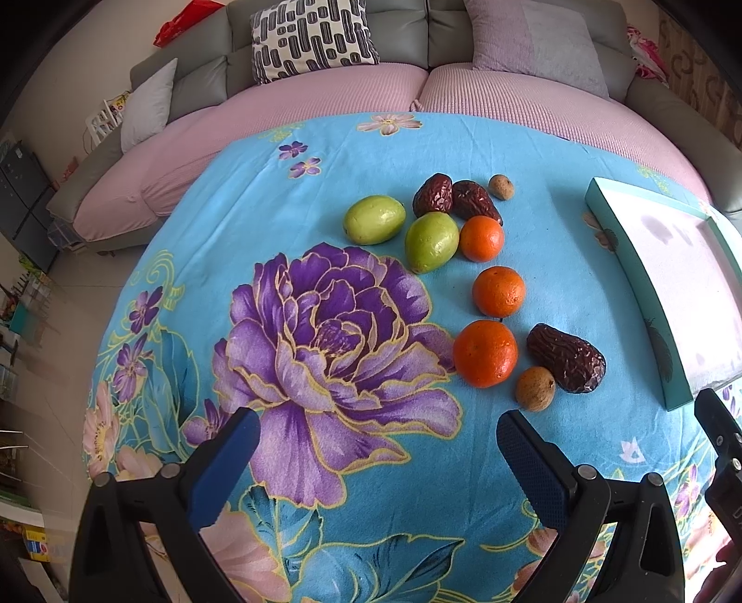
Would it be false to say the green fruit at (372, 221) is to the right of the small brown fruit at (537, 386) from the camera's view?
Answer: yes
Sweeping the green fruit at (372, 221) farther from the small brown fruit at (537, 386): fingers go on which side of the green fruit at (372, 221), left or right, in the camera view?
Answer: right
